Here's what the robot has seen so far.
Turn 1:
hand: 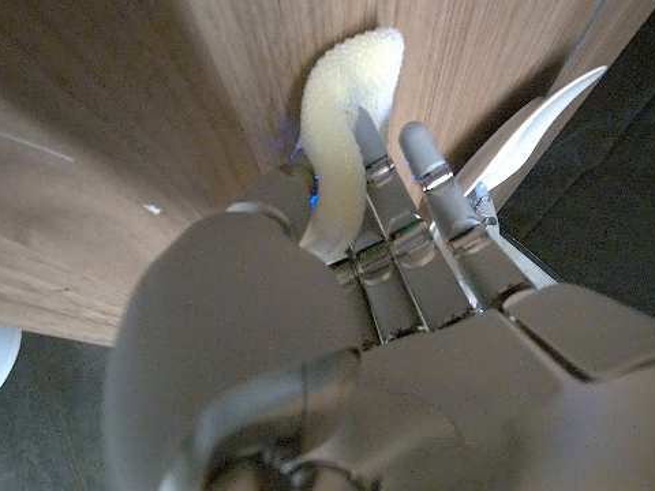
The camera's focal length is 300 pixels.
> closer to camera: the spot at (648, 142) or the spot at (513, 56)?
spot at (513, 56)
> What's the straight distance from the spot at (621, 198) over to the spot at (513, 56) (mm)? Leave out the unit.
651
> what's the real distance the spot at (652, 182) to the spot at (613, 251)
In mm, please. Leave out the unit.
188
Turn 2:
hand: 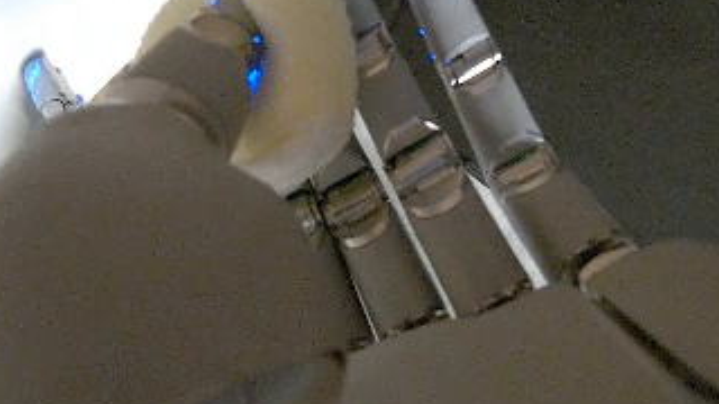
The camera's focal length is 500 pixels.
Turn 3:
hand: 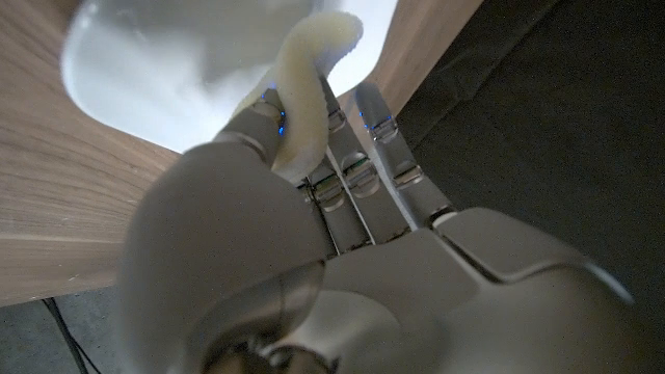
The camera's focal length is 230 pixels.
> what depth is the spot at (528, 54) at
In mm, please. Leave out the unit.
380
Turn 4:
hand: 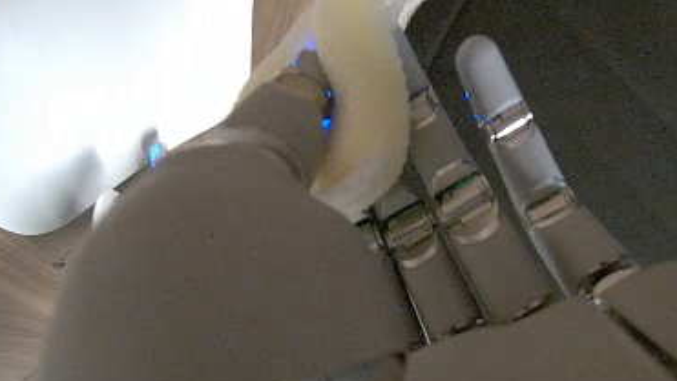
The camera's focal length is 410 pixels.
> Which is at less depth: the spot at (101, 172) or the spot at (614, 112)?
spot at (101, 172)
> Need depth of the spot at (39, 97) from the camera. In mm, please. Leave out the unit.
279
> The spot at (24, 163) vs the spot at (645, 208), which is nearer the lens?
spot at (24, 163)
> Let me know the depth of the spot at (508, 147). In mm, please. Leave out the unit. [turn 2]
117
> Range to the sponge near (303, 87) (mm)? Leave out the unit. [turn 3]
102
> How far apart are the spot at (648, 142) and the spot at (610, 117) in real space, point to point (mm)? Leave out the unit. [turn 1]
76
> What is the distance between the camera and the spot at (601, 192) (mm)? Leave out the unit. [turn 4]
510
